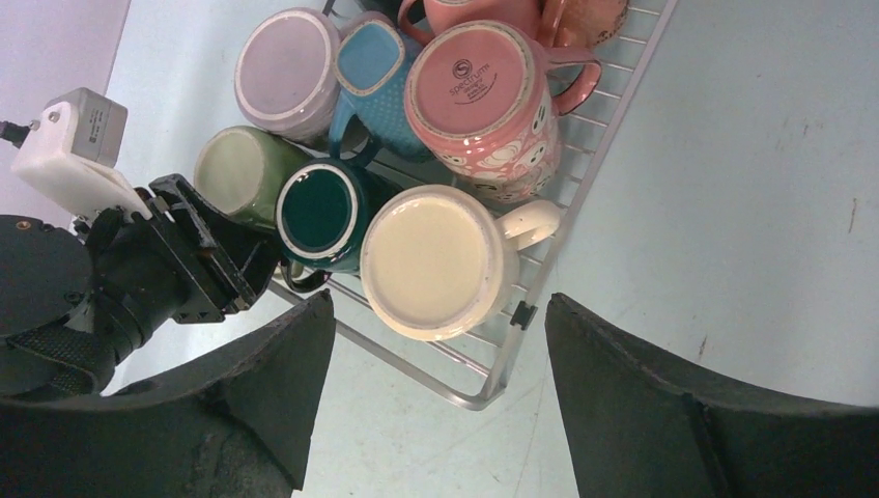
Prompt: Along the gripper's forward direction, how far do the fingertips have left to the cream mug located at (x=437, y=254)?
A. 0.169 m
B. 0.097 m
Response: B

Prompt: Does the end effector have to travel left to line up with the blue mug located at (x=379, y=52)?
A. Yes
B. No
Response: A

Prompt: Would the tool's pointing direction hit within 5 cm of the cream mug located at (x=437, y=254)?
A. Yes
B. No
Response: B

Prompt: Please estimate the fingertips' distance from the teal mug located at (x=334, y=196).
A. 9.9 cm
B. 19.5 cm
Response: B

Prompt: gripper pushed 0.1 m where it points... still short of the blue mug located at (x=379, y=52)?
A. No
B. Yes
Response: B

